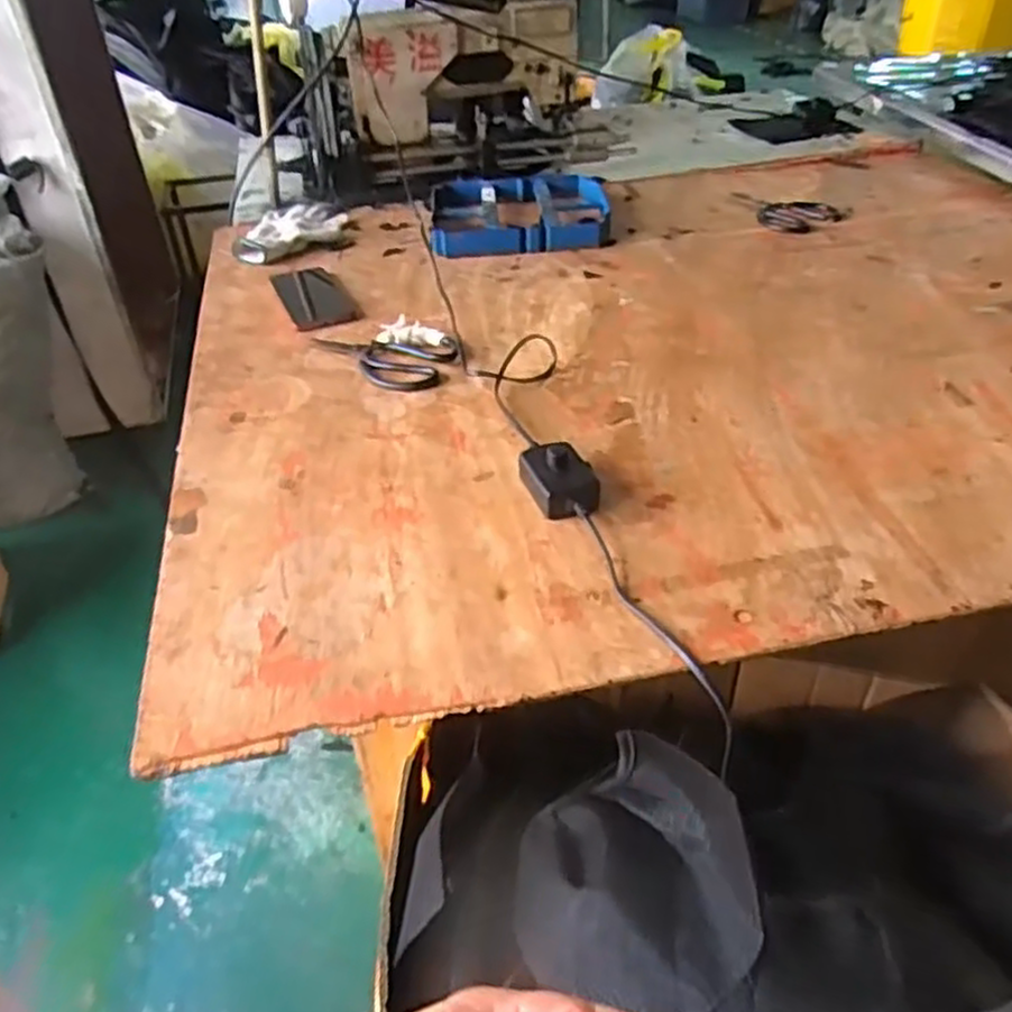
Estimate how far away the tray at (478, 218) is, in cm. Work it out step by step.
Edge pixels: (430, 227), (540, 227)
Physical span ~ 16.4 cm
Span in the image = 540 - 430 = 110 px
Focal length ~ 830 px
Distance = focal length * physical span / span in the image = 830 * 16.4 / 110 = 123.7 cm
